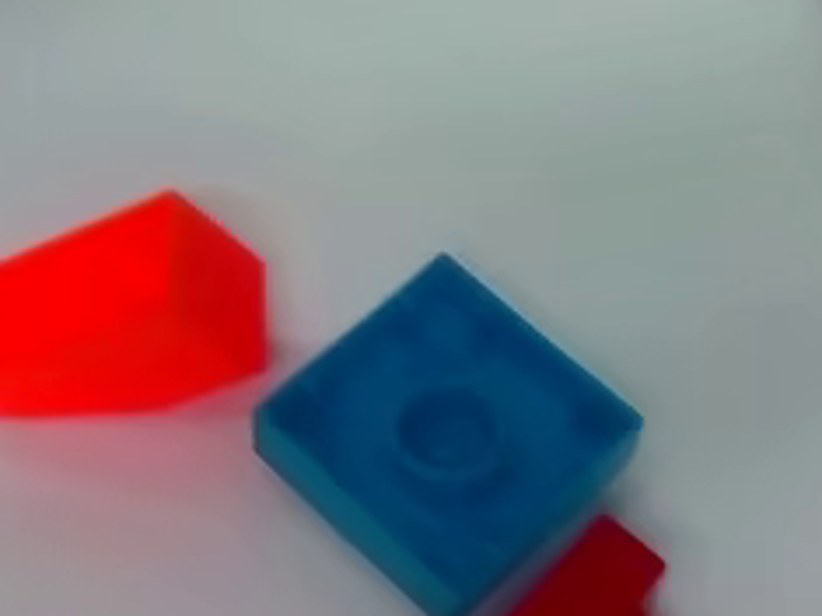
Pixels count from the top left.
Looking through the camera, the red block seen at (138,309) is about 9.5 inches away.
The camera sees the blue block seen at (449,439) at a depth of 9.5 inches.
The estimated width of the blue block seen at (449,439) is 1.3 inches.
